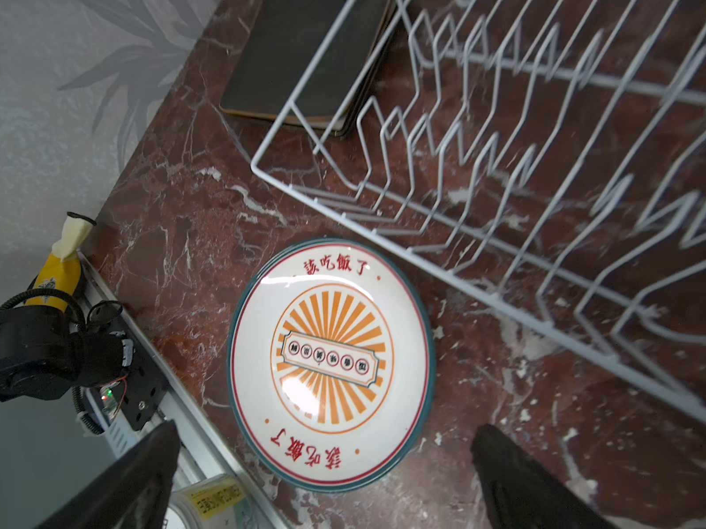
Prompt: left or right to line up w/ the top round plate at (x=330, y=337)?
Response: right

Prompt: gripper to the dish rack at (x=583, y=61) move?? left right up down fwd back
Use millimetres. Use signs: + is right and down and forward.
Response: [236, -121, 247]

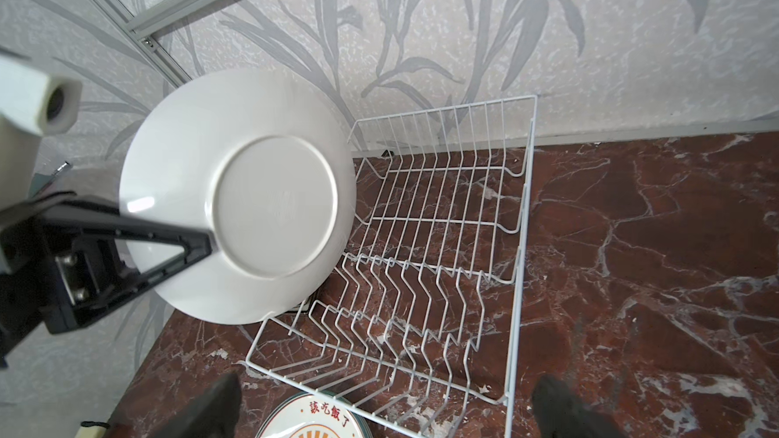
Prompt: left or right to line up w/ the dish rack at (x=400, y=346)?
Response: right

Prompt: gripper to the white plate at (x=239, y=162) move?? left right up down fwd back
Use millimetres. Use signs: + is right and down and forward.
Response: [-98, -26, 144]

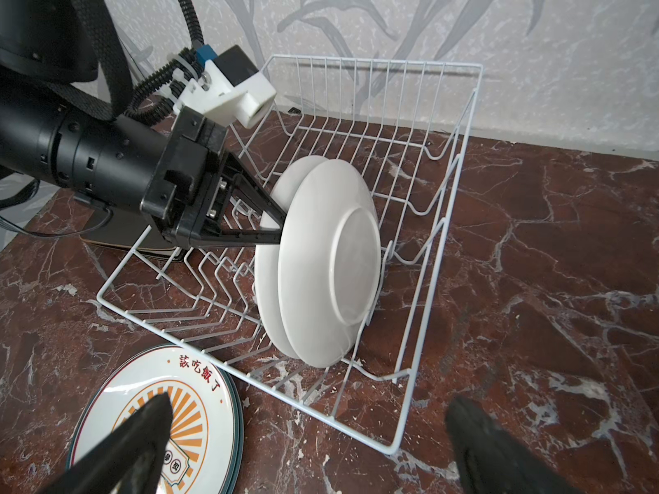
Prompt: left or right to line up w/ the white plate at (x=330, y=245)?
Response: right

